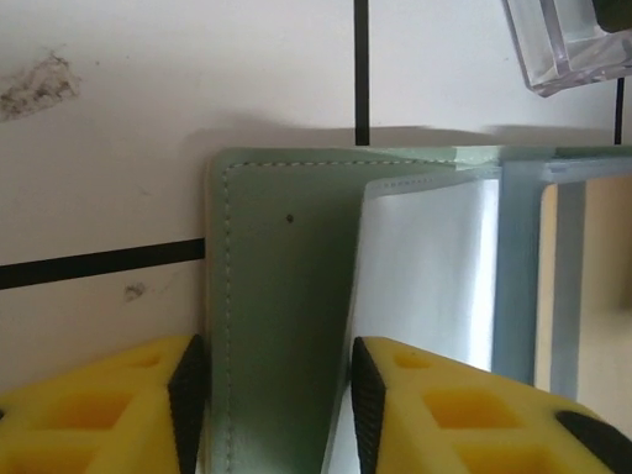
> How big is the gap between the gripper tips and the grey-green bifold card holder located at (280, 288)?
0.013m.
